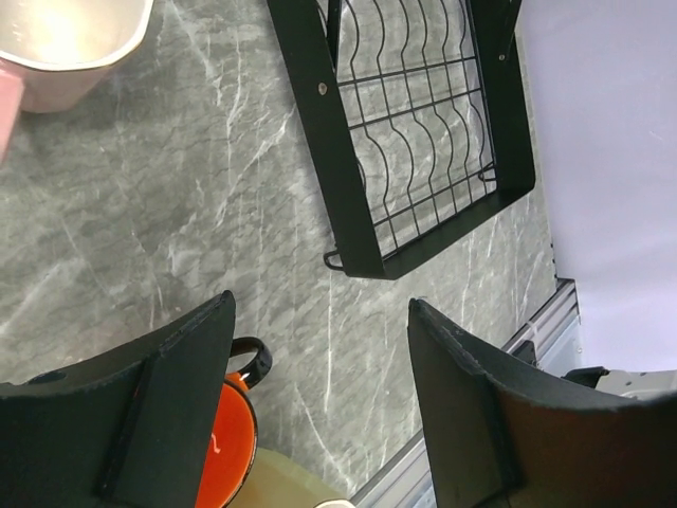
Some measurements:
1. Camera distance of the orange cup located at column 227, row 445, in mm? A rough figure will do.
approximately 247 mm
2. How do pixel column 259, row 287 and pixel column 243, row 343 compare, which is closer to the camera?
pixel column 243, row 343
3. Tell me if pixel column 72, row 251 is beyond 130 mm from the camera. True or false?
true
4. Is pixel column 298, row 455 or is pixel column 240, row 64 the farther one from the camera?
pixel column 298, row 455
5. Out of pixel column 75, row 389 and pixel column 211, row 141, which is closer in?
pixel column 75, row 389
